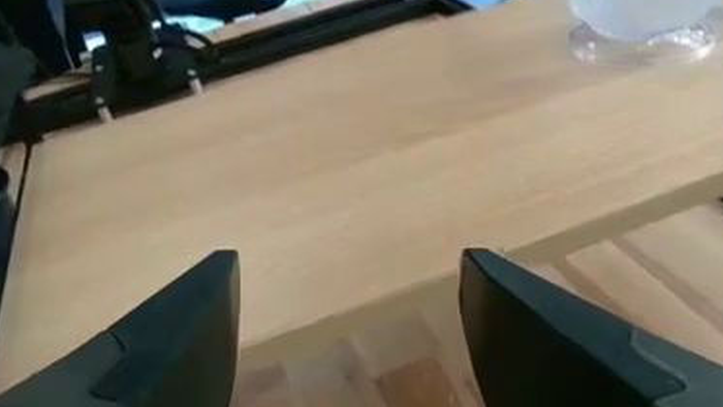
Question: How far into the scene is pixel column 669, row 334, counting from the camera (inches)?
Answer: 14.2 in.

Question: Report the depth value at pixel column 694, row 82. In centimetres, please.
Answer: 28.0 cm.

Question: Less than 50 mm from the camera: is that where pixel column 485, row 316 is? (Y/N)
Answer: N.

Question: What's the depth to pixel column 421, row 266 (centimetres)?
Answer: 21.4 cm.

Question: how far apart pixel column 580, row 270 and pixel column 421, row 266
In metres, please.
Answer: 0.225 m.

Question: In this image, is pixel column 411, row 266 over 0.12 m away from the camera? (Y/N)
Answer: Y.

